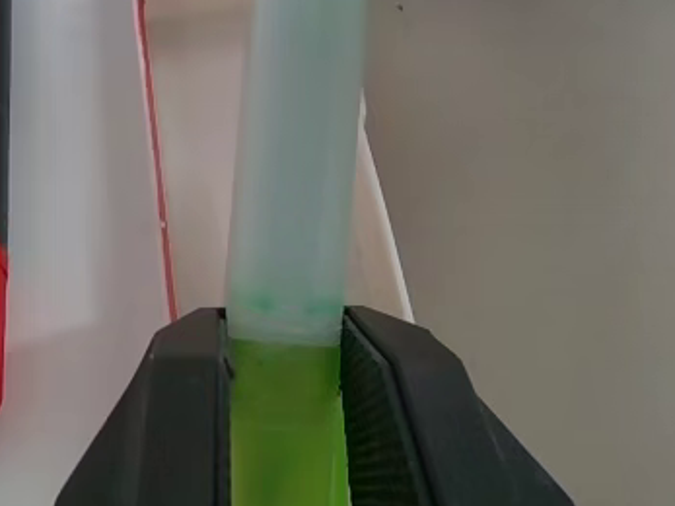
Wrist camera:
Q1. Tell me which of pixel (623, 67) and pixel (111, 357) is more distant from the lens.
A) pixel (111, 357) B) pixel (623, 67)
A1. B

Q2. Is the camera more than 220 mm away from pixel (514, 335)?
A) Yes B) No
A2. B

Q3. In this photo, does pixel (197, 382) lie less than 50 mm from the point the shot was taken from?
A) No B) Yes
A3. A

